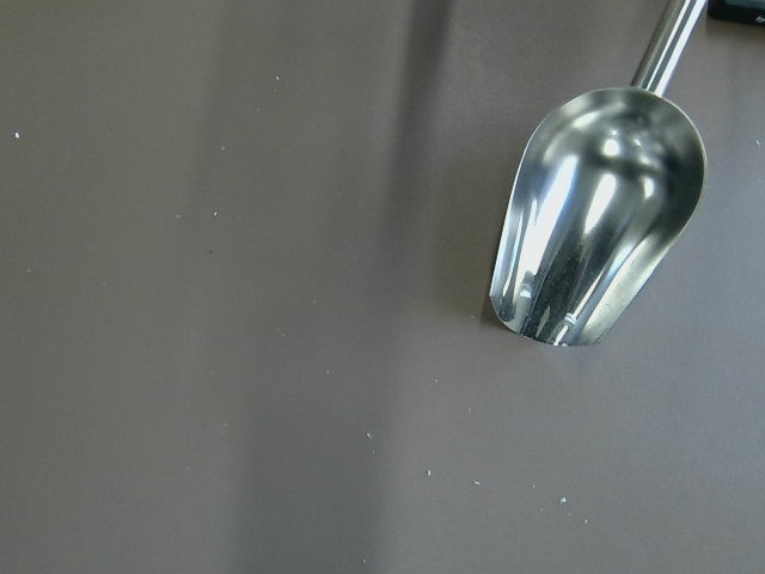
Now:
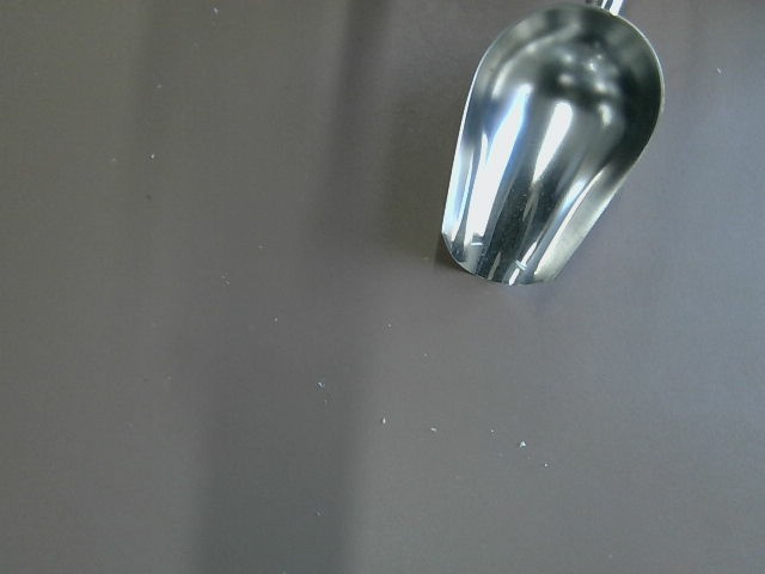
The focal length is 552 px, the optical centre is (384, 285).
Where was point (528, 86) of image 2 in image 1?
[575, 157]
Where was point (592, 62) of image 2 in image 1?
[636, 137]
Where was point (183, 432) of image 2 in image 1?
[235, 477]
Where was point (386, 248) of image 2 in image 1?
[434, 305]
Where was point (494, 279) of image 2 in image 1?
[539, 338]
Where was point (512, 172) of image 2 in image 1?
[558, 236]
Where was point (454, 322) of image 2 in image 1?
[499, 378]
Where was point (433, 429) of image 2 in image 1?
[476, 483]
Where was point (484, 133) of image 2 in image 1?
[533, 197]
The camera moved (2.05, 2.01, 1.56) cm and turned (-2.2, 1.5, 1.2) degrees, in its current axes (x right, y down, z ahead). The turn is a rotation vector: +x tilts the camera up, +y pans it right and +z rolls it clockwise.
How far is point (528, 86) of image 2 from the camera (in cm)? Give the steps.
Same point in image 1: (575, 157)
Lens distortion: small
Corrected for the turn = (575, 157) rotated by (2.2, -1.5, -1.2) degrees = (558, 132)
Disparity in y = 132 − 86 = 46 px
Pixels from centre = 132 − 285 = -153 px
Depth = (focal length × move down − pixels from centre × move ahead) / disparity = (552 × 2.01 − (-153) × 1.56) / 46 = (1109.52 − (-238.68)) / 46 = 1348.2 / 46 = 29.3 cm
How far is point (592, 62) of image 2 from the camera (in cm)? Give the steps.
Same point in image 1: (636, 137)
Lens distortion: small
Corrected for the turn = (636, 137) rotated by (2.2, -1.5, -1.2) degrees = (618, 111)
Disparity in y = 111 − 62 = 49 px
Pixels from centre = 111 − 285 = -174 px
Depth = (focal length × move down − pixels from centre × move ahead) / disparity = (552 × 2.01 − (-174) × 1.56) / 49 = (1109.52 − (-271.44)) / 49 = 1380.96 / 49 = 28.2 cm
